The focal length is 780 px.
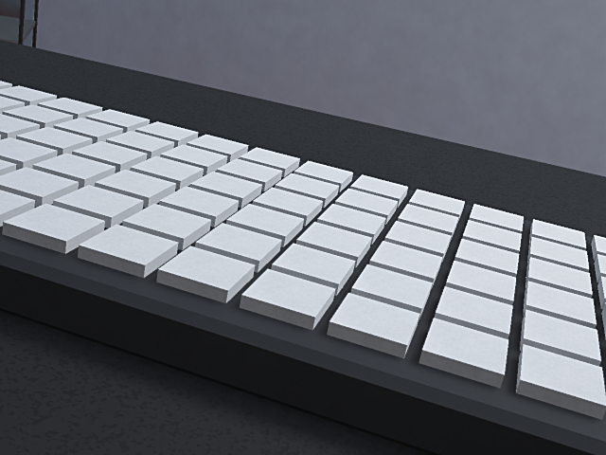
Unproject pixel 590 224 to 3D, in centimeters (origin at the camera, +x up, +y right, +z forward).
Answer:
(0.1, 11.7, 31.8)

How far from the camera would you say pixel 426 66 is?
2.384 m

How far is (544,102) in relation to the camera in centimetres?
221.7

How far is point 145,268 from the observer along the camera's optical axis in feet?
0.543

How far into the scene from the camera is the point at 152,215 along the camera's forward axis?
0.632 feet

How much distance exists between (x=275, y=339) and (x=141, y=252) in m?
0.039

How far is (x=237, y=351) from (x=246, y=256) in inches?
1.24

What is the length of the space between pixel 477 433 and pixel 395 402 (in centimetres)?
1.6

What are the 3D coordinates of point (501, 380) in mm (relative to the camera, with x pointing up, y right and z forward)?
(-29, 38, 149)

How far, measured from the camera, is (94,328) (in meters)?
0.162

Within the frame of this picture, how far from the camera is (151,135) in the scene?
263 mm

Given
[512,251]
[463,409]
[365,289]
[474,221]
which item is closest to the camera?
[463,409]

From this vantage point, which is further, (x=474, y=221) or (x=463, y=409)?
(x=474, y=221)

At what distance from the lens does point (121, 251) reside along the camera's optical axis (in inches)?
6.67

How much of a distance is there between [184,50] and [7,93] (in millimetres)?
2685

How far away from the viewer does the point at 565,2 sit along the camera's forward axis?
83.99 inches

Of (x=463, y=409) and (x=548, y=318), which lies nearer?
(x=463, y=409)

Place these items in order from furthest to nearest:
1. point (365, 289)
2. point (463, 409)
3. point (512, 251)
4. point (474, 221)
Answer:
point (474, 221)
point (512, 251)
point (365, 289)
point (463, 409)

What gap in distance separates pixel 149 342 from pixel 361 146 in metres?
0.230

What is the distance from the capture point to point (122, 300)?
0.519 feet

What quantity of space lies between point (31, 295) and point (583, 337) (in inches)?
4.67

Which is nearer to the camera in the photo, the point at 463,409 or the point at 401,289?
the point at 463,409

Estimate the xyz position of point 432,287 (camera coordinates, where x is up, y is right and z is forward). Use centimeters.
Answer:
(-1.5, 3.1, 19.0)
